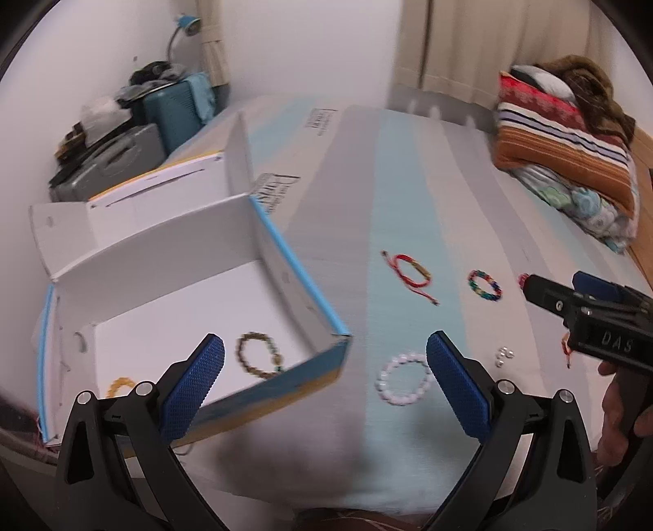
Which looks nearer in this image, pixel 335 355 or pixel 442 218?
pixel 335 355

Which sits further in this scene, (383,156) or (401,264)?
(383,156)

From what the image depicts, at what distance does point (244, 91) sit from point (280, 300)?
121.5 cm

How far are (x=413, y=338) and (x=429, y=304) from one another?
0.063 m

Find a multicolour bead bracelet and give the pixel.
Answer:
(484, 284)

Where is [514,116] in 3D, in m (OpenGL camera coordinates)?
(0.706, 0.564, -0.601)

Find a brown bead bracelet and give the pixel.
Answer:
(258,354)

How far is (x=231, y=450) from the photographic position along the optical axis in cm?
20.6

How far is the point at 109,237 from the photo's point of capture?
1.277 ft

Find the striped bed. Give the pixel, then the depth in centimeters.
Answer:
(400, 172), 63.1 centimeters

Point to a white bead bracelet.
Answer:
(403, 377)

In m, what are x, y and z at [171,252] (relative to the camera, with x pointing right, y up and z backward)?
(-0.208, 0.021, -0.297)

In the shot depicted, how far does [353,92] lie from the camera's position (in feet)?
3.198

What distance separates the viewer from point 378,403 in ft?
0.822

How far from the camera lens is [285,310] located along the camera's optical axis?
0.328m

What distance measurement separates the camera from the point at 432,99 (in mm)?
930

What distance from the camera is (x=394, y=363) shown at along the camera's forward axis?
0.280 metres

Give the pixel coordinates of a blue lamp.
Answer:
(186, 29)

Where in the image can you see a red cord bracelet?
[412, 275]

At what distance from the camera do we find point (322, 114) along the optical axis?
0.900 meters

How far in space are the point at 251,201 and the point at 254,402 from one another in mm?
235

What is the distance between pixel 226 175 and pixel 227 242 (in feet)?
0.763

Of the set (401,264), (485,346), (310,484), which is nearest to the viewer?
(310,484)
